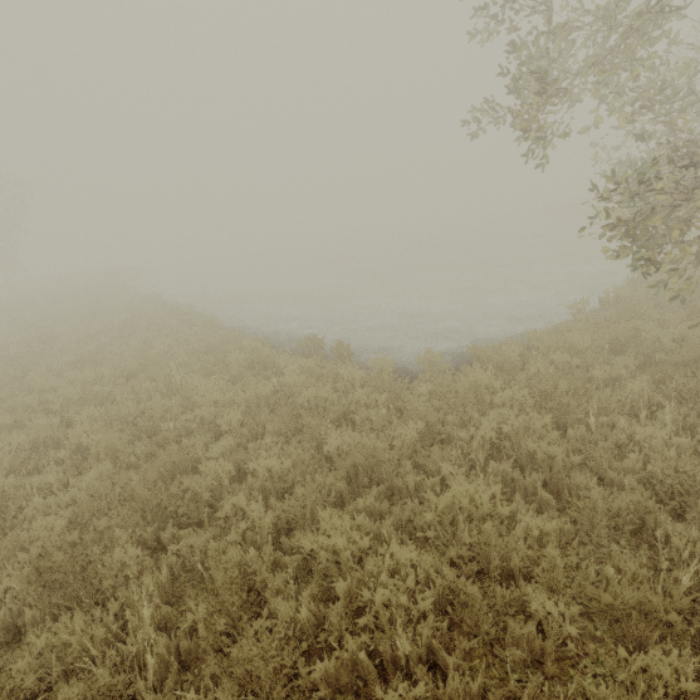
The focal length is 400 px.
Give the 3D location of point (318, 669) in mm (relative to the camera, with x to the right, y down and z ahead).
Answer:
(-230, 2269, 2962)

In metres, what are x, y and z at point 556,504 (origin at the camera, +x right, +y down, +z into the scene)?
(2.21, 1.65, 4.48)

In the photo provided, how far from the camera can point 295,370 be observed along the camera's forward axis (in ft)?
25.3

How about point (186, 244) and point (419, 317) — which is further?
point (186, 244)

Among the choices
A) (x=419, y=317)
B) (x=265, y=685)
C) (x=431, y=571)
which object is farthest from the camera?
(x=419, y=317)

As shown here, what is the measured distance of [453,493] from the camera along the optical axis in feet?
13.0

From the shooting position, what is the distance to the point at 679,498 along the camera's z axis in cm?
411

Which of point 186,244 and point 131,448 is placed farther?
point 186,244

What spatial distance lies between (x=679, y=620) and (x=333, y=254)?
34786mm

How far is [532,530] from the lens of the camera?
3.98 m

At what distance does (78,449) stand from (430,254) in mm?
25971

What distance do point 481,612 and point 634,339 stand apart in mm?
6978

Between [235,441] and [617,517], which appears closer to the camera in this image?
[617,517]

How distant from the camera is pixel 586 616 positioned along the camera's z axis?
3362 millimetres

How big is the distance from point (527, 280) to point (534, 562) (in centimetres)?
1464

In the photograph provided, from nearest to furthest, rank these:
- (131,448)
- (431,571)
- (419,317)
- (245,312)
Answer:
(431,571) < (131,448) < (419,317) < (245,312)

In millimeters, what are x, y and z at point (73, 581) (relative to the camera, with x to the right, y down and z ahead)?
(-2663, 2212, 3872)

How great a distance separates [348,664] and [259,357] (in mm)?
6423

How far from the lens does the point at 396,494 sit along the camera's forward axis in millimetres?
4890

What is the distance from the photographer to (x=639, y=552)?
3.86 metres

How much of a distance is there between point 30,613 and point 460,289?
1534 cm

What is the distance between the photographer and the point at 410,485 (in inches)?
179

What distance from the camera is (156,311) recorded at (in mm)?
14237
